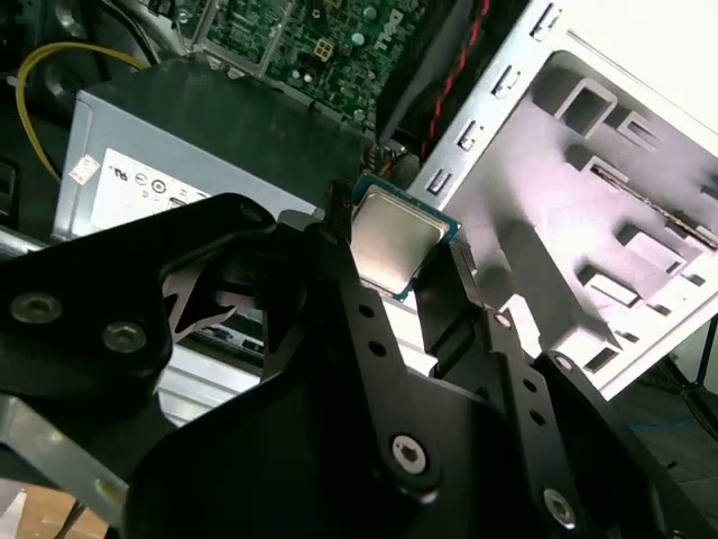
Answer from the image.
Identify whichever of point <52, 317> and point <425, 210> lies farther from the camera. point <425, 210>
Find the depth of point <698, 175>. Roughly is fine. 34 cm
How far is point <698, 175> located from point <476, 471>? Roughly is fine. 38 cm
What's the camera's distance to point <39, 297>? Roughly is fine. 7 cm
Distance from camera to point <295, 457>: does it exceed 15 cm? no
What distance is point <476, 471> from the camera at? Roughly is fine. 8 cm
